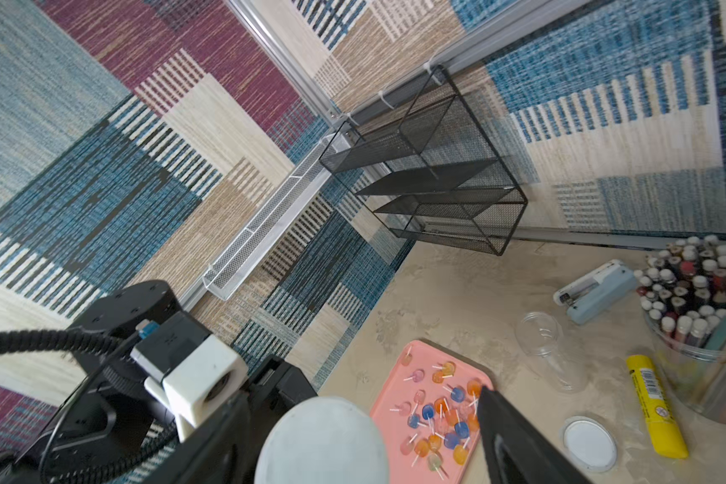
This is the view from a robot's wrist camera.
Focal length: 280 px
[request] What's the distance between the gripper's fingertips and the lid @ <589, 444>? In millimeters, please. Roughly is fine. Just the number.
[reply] 418
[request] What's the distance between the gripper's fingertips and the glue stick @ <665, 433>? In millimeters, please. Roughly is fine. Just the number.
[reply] 406
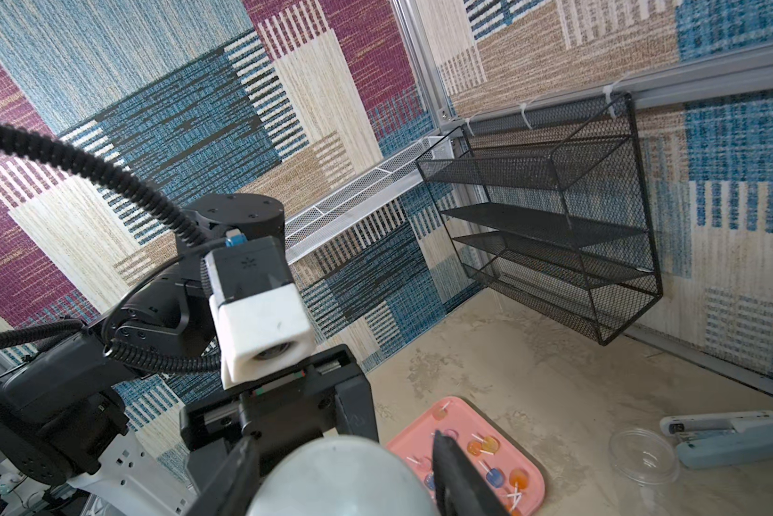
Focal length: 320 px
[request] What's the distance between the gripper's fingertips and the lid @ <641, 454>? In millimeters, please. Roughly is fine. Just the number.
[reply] 399
